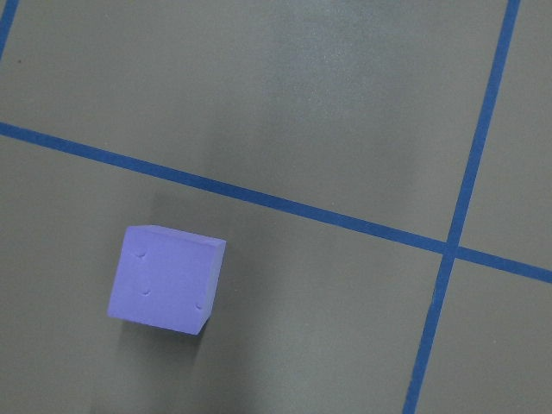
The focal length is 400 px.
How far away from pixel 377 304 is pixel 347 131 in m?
0.143

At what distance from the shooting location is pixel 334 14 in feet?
1.080

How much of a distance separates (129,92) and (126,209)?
0.095 metres

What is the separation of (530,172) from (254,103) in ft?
0.771

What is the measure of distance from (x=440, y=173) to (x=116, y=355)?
300mm

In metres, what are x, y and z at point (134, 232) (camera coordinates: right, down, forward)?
(-0.093, 0.018, 0.261)

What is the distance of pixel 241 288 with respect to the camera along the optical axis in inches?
12.63

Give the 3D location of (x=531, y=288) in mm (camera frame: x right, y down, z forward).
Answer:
(209, 68, 324)

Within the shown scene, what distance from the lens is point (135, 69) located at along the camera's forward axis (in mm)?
325

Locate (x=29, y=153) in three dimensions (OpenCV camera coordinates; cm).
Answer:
(-19.9, -4.2, 32.1)

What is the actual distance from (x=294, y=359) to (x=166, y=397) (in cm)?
10.6

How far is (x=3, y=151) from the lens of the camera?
32.1 centimetres

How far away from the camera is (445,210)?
1.067 ft

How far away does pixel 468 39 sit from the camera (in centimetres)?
33.0

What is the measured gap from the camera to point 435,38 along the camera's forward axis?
33.0 cm

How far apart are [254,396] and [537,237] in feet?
0.868

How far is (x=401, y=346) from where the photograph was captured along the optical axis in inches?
12.65

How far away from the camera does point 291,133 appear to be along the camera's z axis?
325 mm
